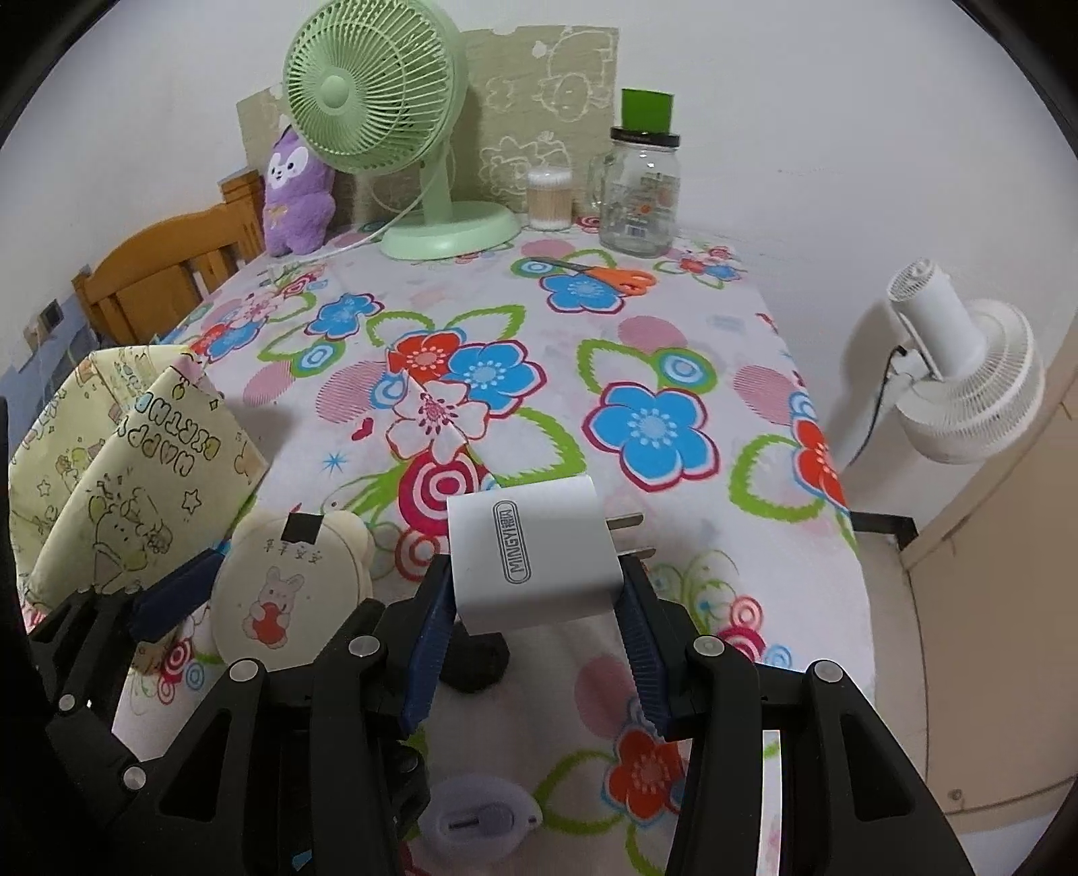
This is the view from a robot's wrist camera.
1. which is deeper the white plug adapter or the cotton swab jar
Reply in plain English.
The cotton swab jar is further.
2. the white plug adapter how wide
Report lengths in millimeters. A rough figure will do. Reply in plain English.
I'd estimate 44 mm.
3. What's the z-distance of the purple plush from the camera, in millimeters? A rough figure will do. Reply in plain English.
It's roughly 425 mm from the lens.
